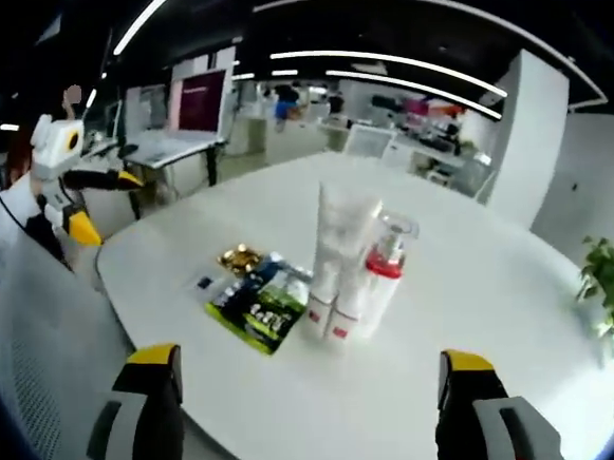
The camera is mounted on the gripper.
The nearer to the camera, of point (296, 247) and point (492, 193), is point (296, 247).
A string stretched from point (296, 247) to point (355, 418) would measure 306 mm.
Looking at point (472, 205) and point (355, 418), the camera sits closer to point (355, 418).
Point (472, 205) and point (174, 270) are 1096 mm apart.
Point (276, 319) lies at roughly 277 mm from the camera.
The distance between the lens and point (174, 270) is 332 mm.
